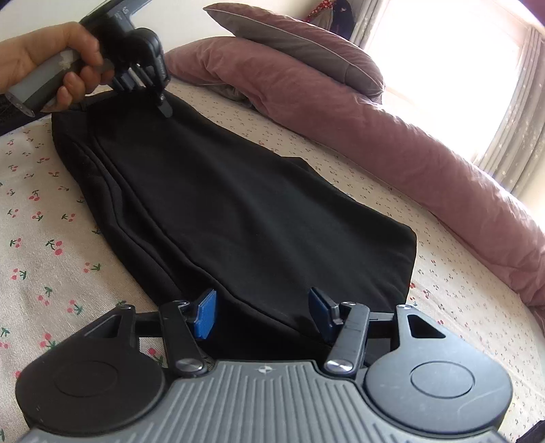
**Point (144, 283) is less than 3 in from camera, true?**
no

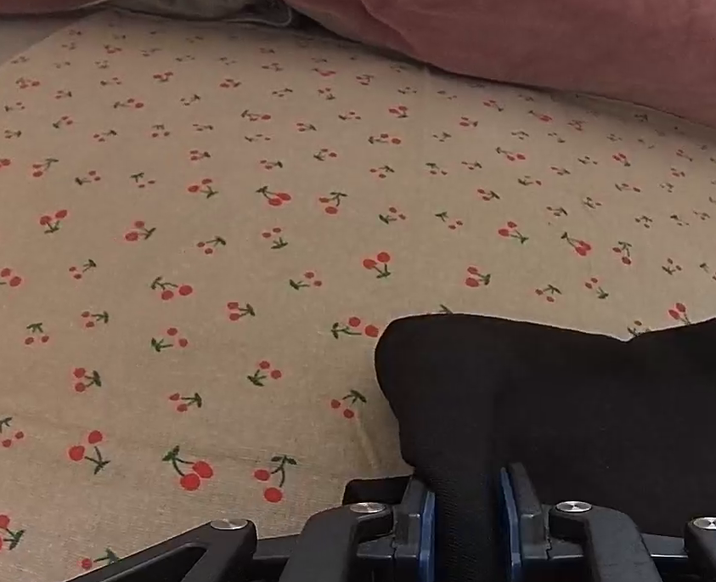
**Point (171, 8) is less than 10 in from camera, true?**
no

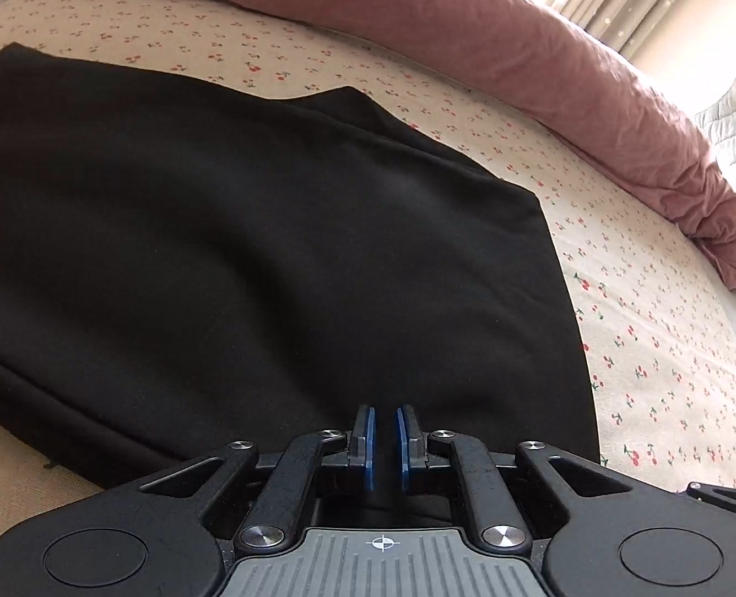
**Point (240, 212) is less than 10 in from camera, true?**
yes

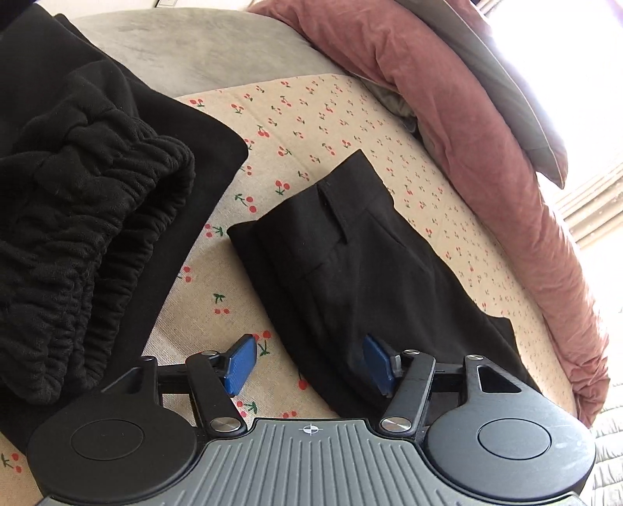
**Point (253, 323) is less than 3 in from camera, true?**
no

